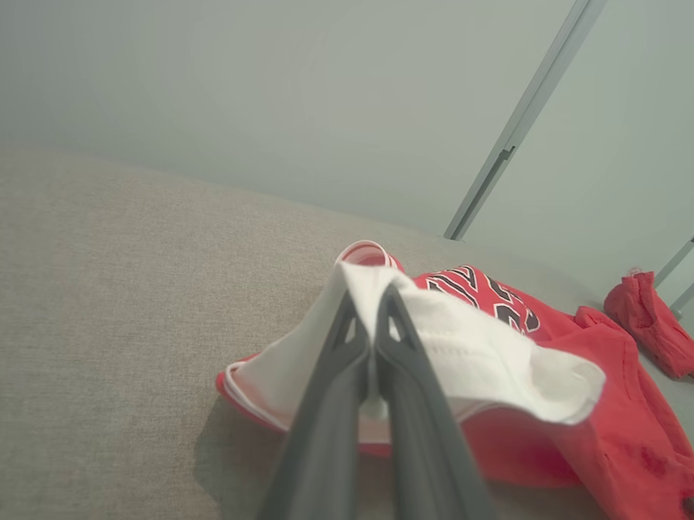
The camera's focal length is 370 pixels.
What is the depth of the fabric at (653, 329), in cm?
47.0
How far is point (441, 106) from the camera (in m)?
0.728
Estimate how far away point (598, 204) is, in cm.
102.8
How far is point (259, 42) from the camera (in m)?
0.575
